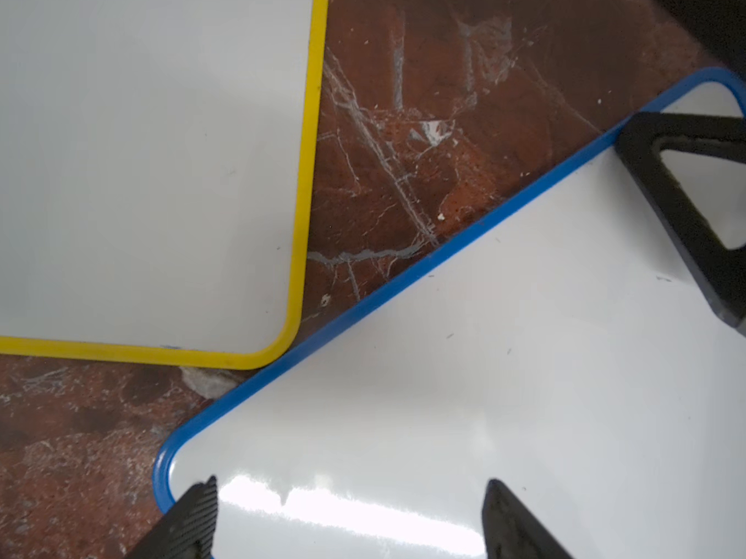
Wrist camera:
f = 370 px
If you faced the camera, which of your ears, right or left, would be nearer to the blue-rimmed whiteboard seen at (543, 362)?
left
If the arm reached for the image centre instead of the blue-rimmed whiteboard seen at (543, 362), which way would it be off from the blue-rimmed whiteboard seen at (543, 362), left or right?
left
